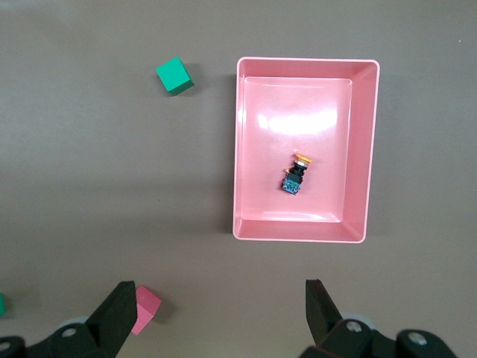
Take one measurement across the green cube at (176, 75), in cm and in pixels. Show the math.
Actual size ≈ 5.0 cm
Edges: (162, 83), (186, 70)
Apparent size = sqrt((186 - 162)^2 + (83 - 70)^2) = 27 px
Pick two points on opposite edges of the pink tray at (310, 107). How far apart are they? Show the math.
Actual size ≈ 32.1 cm
Edges: (303, 240), (308, 59)
Apparent size = sqrt((308 - 303)^2 + (240 - 59)^2) = 181 px
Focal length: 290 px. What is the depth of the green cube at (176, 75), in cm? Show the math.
Depth = focal length * actual size / apparent size = 290 * 5.0 / 27 = 53.7 cm
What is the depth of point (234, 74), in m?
0.581
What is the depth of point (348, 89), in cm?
57.5
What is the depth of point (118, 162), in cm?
61.5
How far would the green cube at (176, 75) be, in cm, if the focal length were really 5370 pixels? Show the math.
Depth = focal length * actual size / apparent size = 5370 * 5.0 / 27 = 994.4 cm
